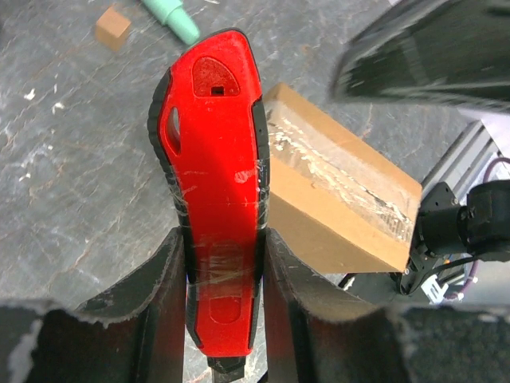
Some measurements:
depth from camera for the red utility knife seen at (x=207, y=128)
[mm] 110 mm
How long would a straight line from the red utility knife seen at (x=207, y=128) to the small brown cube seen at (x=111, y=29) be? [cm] 28.5 cm
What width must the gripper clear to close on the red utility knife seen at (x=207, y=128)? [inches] 1.3 in
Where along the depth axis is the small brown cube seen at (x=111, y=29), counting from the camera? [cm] 33.5 cm
